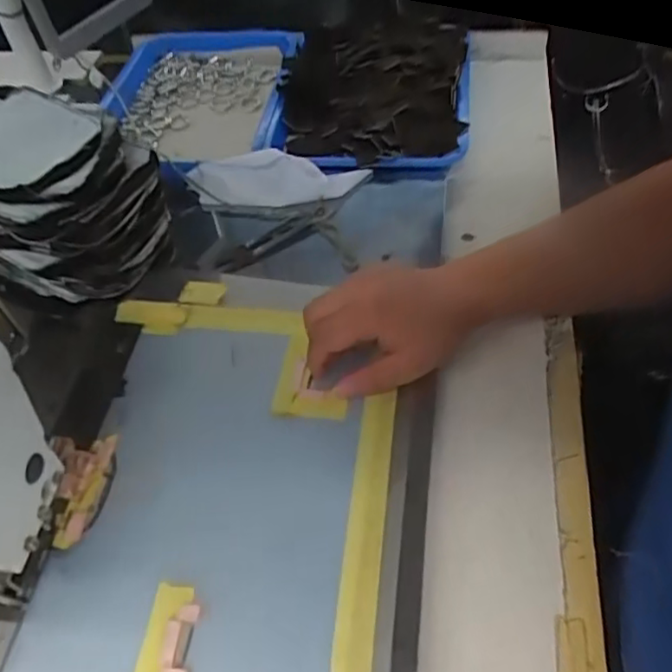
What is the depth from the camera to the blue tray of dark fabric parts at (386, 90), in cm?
71.8
